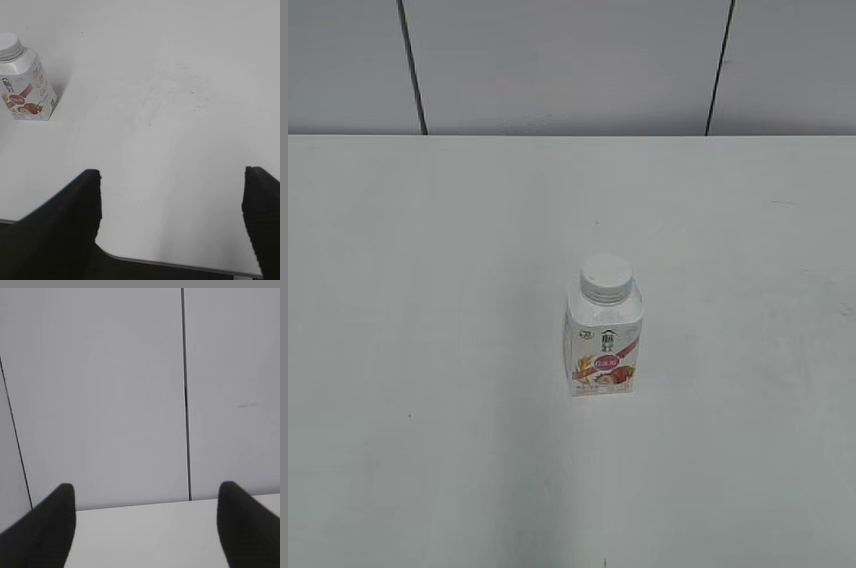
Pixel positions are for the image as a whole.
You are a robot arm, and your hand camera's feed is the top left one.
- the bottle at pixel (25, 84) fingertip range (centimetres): 34.3
